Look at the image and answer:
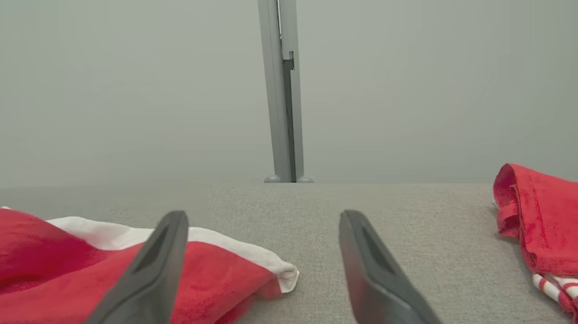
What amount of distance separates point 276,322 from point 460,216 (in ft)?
0.74

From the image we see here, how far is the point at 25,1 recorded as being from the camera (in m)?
0.77

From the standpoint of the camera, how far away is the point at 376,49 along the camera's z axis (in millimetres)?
715

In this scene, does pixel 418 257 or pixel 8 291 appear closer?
pixel 8 291

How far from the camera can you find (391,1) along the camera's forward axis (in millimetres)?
683

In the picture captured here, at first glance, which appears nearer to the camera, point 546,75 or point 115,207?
point 115,207

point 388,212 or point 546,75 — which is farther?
point 546,75

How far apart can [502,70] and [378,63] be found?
21.3cm

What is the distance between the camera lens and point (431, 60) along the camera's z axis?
70.7cm

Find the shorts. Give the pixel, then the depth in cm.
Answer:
[20,308], 16.9 cm

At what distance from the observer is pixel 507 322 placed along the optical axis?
0.800ft

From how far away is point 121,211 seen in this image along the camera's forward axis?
0.43 meters

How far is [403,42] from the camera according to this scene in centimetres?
70.4

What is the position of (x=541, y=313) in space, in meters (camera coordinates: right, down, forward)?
(0.166, 0.100, 0.250)

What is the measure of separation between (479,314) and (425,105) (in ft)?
1.79

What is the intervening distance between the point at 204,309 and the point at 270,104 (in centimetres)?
62.0

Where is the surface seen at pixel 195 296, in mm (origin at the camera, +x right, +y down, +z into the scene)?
(-54, 79, 208)

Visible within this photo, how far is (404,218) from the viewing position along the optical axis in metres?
0.38
